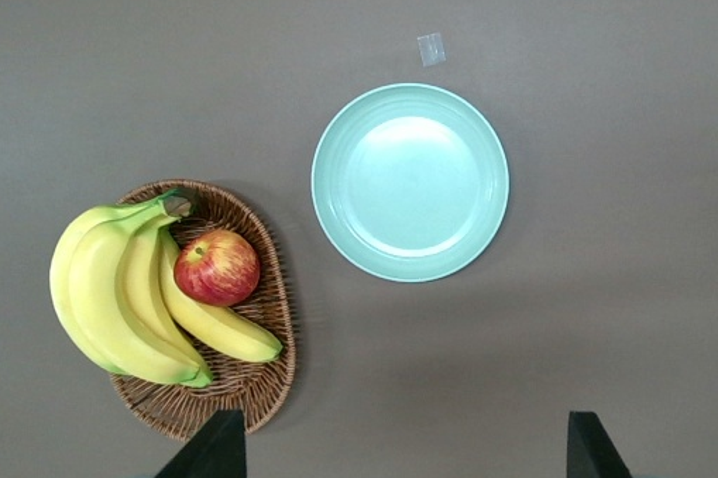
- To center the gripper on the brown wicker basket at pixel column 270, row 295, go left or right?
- My answer: left.
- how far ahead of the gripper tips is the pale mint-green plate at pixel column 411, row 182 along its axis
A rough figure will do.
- 41 cm forward.
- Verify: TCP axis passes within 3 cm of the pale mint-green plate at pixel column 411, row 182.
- no
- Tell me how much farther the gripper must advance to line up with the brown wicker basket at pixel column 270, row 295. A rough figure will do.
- That'd be 40 cm.
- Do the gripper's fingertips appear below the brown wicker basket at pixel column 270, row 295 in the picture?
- Yes.
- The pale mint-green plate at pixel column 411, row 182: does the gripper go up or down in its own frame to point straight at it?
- Move the gripper up.
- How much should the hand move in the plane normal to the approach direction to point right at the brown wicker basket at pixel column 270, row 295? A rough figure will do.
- The gripper should go 17 cm left and 5 cm down.
